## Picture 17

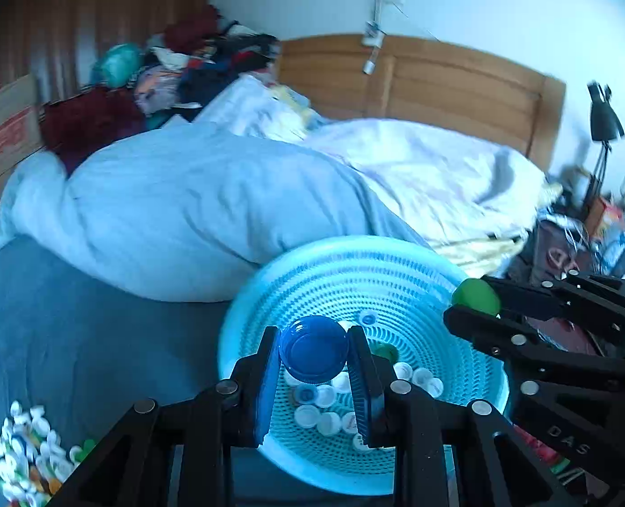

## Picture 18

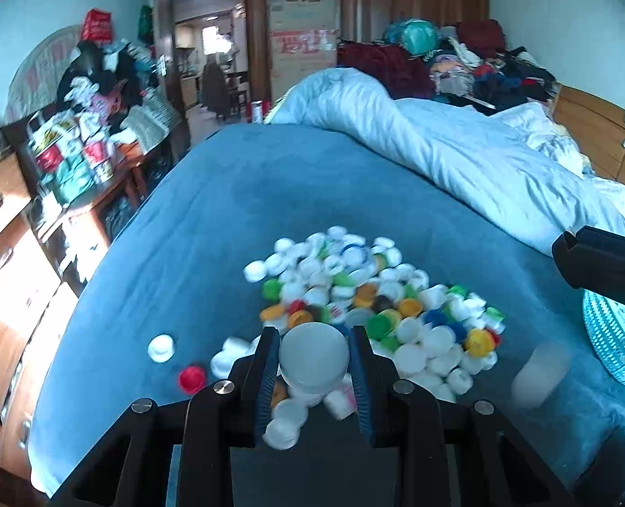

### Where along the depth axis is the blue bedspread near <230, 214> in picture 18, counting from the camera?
0.530m

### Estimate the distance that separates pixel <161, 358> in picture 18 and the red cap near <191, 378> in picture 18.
0.056m

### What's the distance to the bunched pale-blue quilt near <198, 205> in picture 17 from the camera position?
0.556m

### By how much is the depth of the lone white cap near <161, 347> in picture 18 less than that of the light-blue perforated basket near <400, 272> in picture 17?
0.134m

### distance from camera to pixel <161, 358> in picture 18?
0.278m

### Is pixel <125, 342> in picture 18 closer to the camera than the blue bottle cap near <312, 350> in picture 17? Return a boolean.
false

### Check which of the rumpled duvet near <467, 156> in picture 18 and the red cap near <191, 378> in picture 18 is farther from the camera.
the rumpled duvet

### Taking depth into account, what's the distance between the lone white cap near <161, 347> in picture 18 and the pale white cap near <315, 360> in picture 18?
0.267m

